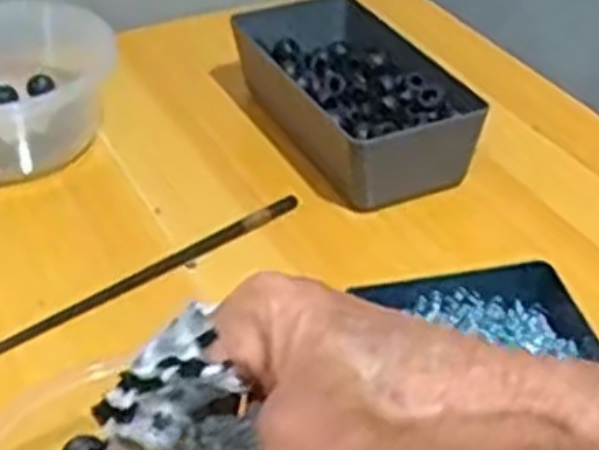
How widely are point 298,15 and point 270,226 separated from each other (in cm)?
19.3

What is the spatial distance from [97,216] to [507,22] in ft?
1.886

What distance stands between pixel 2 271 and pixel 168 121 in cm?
16.9

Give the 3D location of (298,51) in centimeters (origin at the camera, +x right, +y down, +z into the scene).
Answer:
(0.0, -11.6, 68.9)

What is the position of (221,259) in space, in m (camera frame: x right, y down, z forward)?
(-0.041, 0.018, 0.546)

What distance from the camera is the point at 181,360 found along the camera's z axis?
318 mm

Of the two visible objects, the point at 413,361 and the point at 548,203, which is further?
the point at 548,203

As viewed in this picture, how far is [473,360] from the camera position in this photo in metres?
0.308

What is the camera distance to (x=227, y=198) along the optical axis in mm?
596

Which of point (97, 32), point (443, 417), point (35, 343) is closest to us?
point (443, 417)

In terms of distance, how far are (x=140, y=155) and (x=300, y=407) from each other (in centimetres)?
35.6

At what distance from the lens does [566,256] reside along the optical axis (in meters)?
0.547

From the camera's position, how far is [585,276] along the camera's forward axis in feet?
1.755

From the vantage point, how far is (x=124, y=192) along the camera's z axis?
0.604 m

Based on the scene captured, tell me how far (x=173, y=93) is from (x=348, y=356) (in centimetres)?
42.5

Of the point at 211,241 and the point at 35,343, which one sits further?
the point at 211,241

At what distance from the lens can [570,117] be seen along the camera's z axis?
0.657 metres

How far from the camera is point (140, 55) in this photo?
0.747 meters

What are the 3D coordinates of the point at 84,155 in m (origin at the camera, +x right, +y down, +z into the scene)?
(-0.131, -0.042, 0.637)

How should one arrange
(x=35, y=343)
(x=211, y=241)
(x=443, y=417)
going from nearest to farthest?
(x=443, y=417)
(x=35, y=343)
(x=211, y=241)

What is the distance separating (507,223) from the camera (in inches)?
22.66

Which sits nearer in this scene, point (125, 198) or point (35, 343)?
point (35, 343)

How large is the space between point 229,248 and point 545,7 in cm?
57.5
